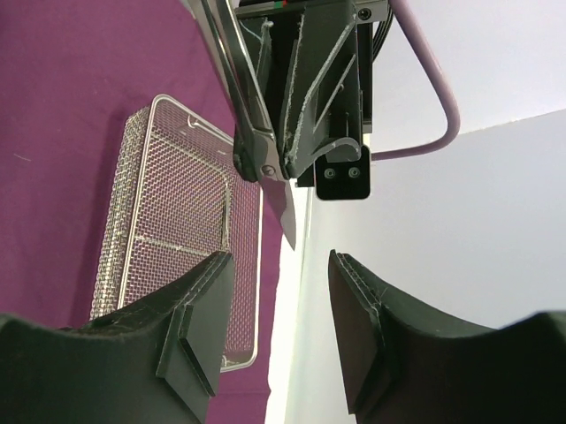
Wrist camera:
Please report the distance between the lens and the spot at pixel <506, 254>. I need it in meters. The depth is 0.664 meters.
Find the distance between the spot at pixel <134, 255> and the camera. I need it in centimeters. Looks like 45.3 centimeters.
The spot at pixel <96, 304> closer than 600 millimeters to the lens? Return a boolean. true
